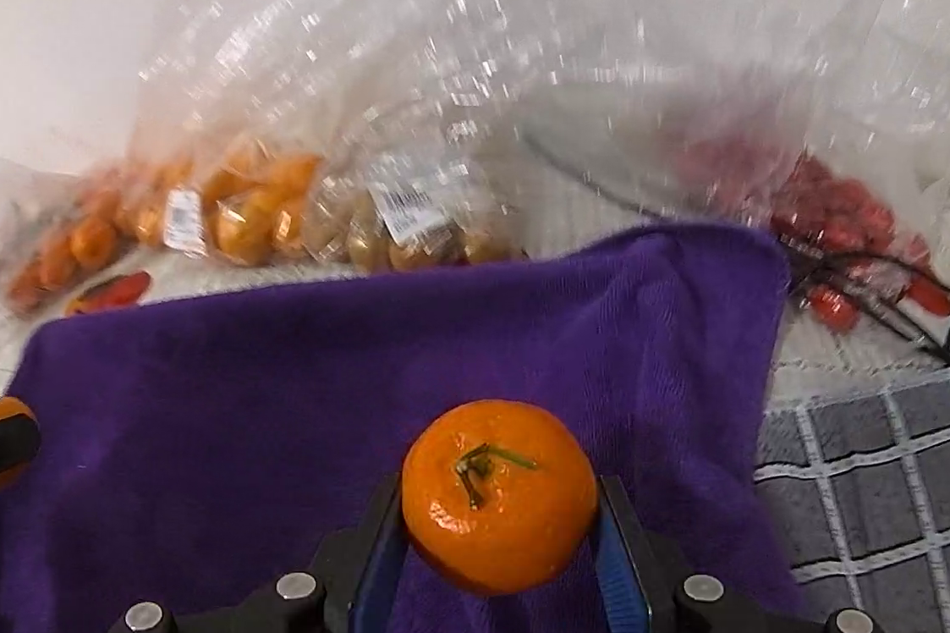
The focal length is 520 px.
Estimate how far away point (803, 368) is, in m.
0.192
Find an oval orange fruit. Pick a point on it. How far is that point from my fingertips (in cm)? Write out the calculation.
Where the fingertips would meet: at (504, 500), depth: about 12.9 cm
Oval orange fruit: at (496, 481), depth: about 9.5 cm
Forward = object depth - fingertip depth = 9.5 - 12.9 = -3.4 cm
Right of the fingertips: about -0.2 cm
Down from the fingertips: about -1.3 cm
Distance = sqrt(forward^2 + right^2 + down^2) = sqrt((-3.4)^2 + (-0.2)^2 + (-1.3)^2) = 3.6 cm
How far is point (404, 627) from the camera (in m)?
0.143
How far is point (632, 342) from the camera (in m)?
0.172
